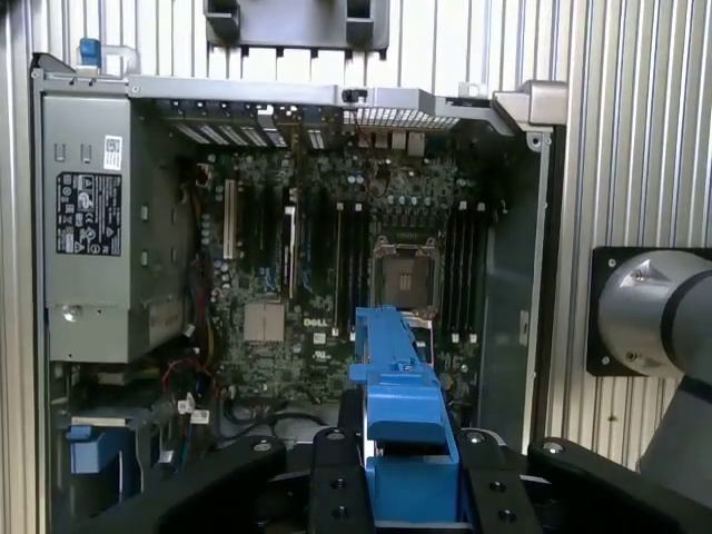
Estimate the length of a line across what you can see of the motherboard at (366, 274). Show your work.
Physical size ≈ 30.8 cm
Endpoints: (209, 271), (481, 277)
Size in the image = √((481 − 209)² + (277 − 271)²) = 272 px
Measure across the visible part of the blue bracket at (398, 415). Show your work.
Physical size ≈ 2.1 cm
Endpoints: (366, 421), (445, 408)
Size in the image = √((445 − 366)² + (421 − 408)²) = 80 px
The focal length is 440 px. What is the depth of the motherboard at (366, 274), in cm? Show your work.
Distance = focal length × physical size / size in the image = 440 × 30.8 / 272 = 49.8 cm
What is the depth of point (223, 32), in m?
0.485
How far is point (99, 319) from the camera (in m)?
0.353
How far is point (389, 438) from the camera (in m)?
0.110
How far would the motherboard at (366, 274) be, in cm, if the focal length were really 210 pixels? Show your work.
Distance = focal length × physical size / size in the image = 210 × 30.8 / 272 = 23.8 cm
